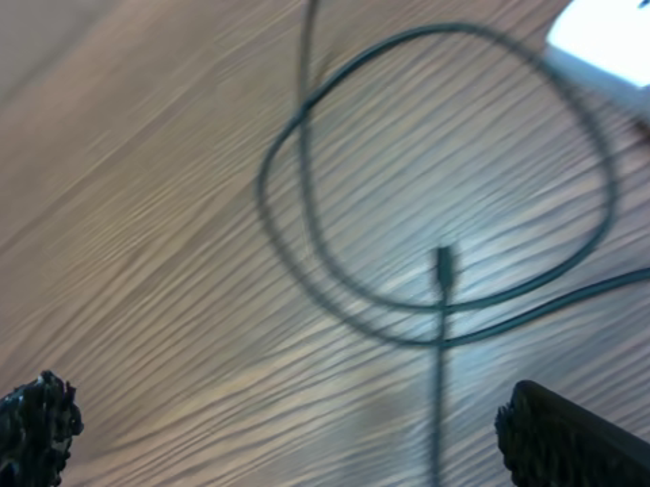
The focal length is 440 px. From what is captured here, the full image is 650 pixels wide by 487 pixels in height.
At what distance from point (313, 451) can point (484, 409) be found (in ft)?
0.314

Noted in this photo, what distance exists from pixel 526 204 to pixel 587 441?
7.40 inches

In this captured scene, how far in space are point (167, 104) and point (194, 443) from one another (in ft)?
0.841

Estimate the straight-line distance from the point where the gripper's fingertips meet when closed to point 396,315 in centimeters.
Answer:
16.3

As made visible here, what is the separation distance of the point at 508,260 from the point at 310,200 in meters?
0.122

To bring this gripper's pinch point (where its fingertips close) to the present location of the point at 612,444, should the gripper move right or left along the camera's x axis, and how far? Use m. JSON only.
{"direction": "right", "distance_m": 0.050}

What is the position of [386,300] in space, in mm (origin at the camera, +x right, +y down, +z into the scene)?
(35, 33, 254)

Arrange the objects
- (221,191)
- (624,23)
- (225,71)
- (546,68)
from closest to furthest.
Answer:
(624,23) → (546,68) → (221,191) → (225,71)

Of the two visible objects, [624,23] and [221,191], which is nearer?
[624,23]

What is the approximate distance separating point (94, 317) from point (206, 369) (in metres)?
0.111

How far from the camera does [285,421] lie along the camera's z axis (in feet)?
0.845

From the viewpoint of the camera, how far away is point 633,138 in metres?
0.233

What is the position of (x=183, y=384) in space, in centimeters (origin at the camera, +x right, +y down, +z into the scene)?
(-9.4, 9.4, 28.5)

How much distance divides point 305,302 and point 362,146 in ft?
0.344

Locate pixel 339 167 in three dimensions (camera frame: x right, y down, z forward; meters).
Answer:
(0.009, -0.049, 0.284)

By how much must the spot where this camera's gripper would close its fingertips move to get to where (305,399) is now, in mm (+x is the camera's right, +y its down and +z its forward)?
(-5, 57, 162)

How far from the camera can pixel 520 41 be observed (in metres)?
0.265

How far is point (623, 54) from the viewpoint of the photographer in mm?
219

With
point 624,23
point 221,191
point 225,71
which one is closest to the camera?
point 624,23

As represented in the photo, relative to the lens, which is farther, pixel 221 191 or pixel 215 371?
pixel 221 191

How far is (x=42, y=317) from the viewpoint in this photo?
1.124 ft

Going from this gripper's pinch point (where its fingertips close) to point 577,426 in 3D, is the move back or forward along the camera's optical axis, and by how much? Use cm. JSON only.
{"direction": "back", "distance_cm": 1.8}

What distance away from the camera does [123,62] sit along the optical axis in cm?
38.1

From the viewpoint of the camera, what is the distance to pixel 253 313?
0.281 meters

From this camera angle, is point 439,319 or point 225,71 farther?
point 225,71

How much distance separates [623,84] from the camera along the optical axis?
0.718 feet

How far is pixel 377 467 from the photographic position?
0.774ft
